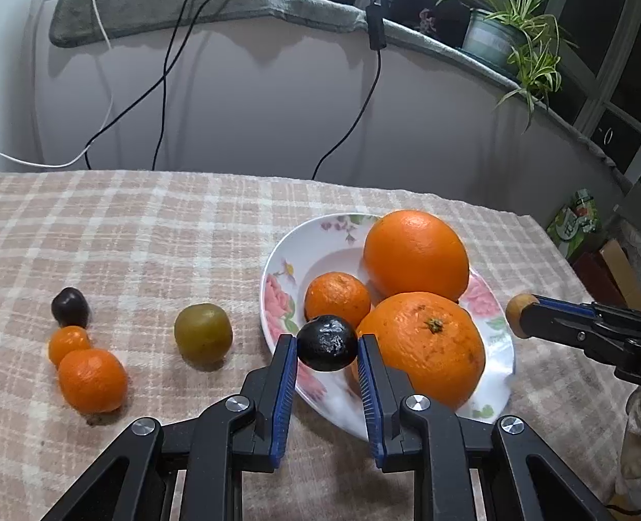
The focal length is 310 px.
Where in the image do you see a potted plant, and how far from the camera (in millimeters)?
[511, 31], 373 millimeters

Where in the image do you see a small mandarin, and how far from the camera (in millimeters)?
[337, 299], 173 millimeters

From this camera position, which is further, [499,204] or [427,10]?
[427,10]

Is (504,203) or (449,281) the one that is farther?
(504,203)

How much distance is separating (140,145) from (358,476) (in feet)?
1.578

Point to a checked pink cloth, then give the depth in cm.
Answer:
(129, 230), 21.0 cm

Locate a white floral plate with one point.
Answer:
(282,271)

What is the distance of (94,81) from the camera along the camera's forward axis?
0.974 ft

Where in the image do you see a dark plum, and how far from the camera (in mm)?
(327, 344), 117 mm

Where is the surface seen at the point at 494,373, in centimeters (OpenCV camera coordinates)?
(11.5, 7.5, 17.5)

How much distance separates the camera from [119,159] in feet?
1.297

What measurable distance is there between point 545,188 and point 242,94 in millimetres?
721

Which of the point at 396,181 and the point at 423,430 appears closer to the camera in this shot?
the point at 423,430

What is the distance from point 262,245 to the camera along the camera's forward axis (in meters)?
0.240

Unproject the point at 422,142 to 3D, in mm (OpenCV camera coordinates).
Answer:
(175, -204, 492)

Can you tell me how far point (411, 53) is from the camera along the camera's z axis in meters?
0.371

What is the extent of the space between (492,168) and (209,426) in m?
0.665

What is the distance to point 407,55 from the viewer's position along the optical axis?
0.373 m

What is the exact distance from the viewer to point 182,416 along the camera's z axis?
0.447ft

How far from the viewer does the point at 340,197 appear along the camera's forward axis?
0.319m

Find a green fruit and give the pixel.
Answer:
[202, 340]

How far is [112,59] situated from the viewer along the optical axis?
11.22 inches

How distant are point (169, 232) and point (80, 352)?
0.126 m
